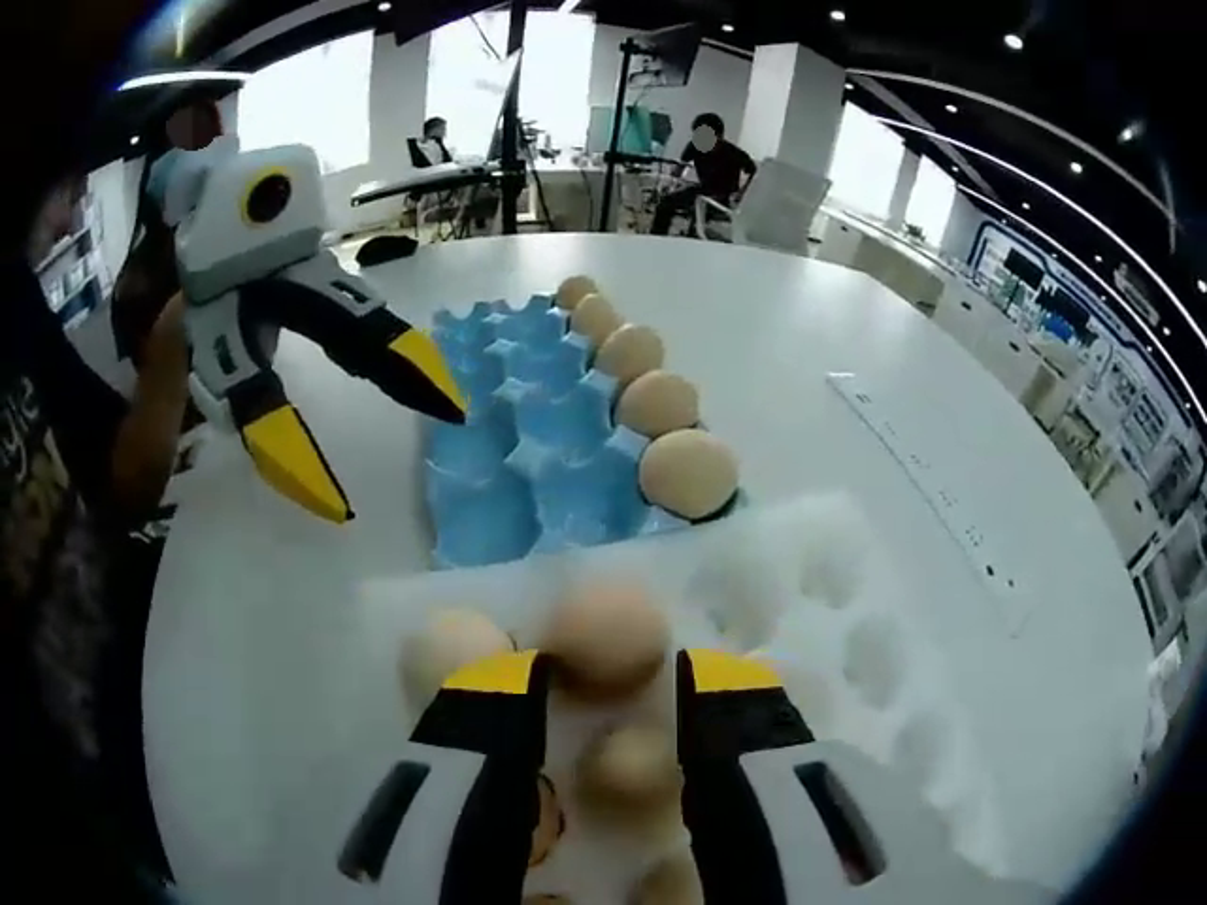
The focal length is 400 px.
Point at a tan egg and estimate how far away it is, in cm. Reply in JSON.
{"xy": [685, 470], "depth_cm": 16.6}
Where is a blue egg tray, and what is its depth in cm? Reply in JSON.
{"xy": [525, 479], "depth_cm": 17.1}
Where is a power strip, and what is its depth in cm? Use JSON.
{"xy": [911, 447], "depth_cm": 28.4}
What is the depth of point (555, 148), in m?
2.408
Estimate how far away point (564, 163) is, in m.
1.913
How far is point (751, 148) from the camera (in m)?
2.959
